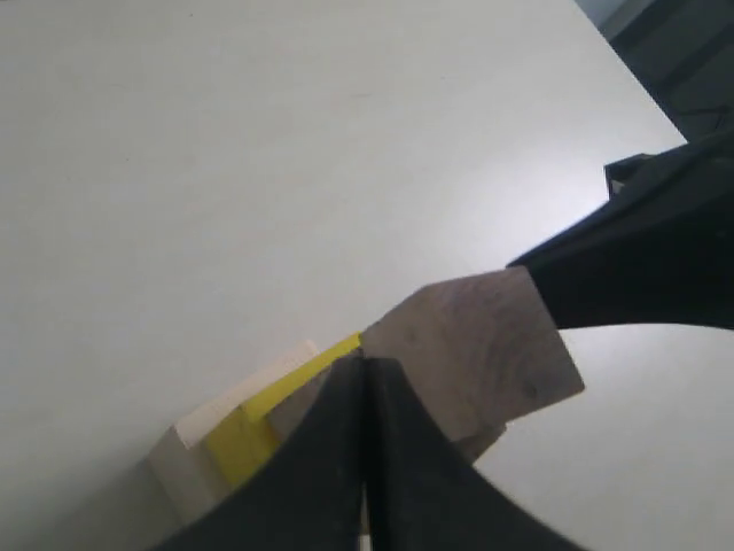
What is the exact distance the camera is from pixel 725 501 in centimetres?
48.7

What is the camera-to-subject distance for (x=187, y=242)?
1.219 ft

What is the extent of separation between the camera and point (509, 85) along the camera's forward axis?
0.641 meters

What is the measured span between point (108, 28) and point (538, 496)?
1.516 feet

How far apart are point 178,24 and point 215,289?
0.232m

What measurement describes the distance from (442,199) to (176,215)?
23.4 centimetres

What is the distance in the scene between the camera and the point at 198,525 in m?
0.062

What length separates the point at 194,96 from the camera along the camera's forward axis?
43.0 cm

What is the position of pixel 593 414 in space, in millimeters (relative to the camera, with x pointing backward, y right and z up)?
(-464, 186, -134)

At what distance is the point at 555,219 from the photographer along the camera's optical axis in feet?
1.854

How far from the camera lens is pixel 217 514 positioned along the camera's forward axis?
6.4cm

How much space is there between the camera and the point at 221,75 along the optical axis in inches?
17.85

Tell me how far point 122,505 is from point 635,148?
2.203 ft

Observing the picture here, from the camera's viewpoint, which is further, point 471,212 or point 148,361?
point 471,212

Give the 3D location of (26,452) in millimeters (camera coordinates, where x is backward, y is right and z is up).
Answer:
(-280, -166, -99)

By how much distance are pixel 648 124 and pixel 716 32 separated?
3.861 feet

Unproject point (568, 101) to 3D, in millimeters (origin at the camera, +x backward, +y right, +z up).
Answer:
(-686, 246, 179)

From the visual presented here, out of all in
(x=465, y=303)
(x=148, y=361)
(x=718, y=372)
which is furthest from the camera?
(x=718, y=372)

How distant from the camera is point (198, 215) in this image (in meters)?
0.385

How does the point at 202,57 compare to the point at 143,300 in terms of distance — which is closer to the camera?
the point at 143,300

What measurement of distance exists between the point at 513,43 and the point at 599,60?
0.163 metres

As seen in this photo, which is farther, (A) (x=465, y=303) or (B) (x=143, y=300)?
(B) (x=143, y=300)

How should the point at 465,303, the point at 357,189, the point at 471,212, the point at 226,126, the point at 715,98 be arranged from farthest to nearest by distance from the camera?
the point at 715,98, the point at 471,212, the point at 357,189, the point at 226,126, the point at 465,303
